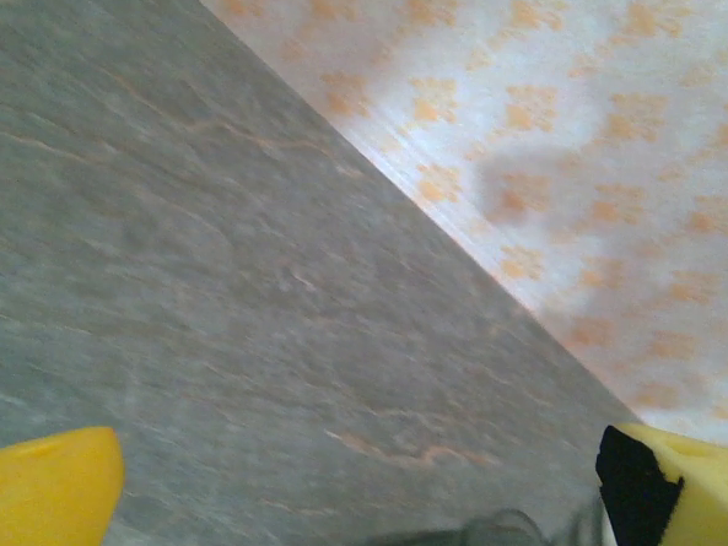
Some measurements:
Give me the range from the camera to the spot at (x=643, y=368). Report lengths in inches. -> 25.3 inches
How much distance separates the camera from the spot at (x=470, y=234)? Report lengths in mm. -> 581 millimetres
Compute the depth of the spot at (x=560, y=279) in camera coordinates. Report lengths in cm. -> 58.9 centimetres
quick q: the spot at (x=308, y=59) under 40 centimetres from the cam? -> no
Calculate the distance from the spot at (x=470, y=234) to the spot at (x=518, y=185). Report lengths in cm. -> 8.2 centimetres
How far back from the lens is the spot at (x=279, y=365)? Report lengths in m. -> 0.333 metres
